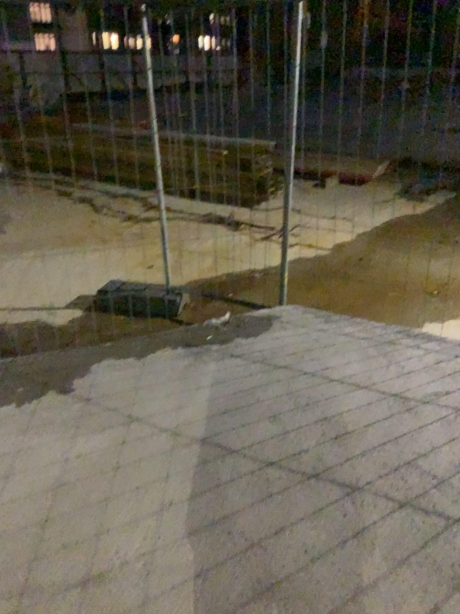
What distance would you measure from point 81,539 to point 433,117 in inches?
93.2

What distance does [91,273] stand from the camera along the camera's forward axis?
4.28m

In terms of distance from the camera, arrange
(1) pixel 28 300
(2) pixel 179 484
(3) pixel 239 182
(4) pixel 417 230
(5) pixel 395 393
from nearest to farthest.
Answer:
1. (2) pixel 179 484
2. (5) pixel 395 393
3. (4) pixel 417 230
4. (3) pixel 239 182
5. (1) pixel 28 300

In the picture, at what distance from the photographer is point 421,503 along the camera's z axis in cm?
171

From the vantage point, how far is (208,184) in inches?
126

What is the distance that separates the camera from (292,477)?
187 centimetres

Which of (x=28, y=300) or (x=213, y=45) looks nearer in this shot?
(x=213, y=45)

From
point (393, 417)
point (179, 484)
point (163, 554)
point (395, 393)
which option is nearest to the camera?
point (163, 554)

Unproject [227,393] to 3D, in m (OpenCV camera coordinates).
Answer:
(-0.01, 0.44, 2.39)

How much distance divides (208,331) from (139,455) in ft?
3.45

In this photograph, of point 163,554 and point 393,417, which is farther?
point 393,417

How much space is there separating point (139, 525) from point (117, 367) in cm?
108

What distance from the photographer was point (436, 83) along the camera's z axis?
2.39 m

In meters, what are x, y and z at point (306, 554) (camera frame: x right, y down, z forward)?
(0.24, 0.78, 1.56)

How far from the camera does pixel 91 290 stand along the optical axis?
4.11 metres

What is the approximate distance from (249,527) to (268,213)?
193 cm

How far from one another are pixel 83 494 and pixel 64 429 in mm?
432

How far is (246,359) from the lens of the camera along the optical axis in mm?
2660

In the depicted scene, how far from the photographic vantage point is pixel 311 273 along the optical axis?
14.1ft

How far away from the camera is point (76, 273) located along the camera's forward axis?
14.0ft

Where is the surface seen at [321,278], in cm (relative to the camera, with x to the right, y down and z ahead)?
(77, -18, 424)

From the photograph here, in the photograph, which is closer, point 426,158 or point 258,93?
point 426,158

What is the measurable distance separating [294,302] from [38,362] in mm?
1977
